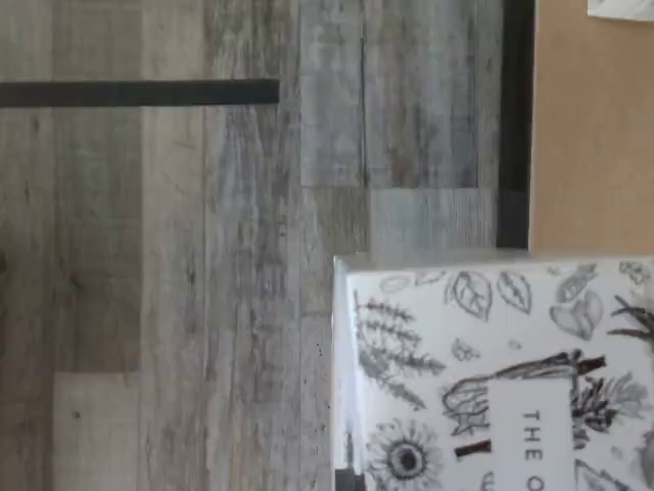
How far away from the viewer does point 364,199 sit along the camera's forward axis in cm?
46.7

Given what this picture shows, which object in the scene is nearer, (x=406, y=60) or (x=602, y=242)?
(x=602, y=242)

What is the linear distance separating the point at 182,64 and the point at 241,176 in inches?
3.68

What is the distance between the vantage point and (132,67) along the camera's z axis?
462 millimetres

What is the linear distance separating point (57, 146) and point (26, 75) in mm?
58

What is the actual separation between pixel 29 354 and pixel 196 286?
0.132 metres

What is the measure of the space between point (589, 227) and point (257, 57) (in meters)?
0.265

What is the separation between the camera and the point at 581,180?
396mm

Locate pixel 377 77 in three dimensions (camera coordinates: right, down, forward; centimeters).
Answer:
(3.2, -13.5, 46.6)

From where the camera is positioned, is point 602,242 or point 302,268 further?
point 302,268

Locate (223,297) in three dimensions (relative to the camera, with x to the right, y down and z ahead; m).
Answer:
(-0.085, 0.030, 0.465)

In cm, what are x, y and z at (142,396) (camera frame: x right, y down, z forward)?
(-14.5, 10.4, 46.3)

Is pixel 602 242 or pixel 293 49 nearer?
pixel 602 242

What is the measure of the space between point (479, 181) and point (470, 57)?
0.093m

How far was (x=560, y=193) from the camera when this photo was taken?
39.6cm

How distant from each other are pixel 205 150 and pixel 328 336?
0.549 ft

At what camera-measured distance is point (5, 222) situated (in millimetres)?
460

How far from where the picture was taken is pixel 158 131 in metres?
0.463

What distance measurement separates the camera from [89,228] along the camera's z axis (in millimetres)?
463

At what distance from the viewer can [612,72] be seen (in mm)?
394

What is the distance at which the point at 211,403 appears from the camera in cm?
46.5
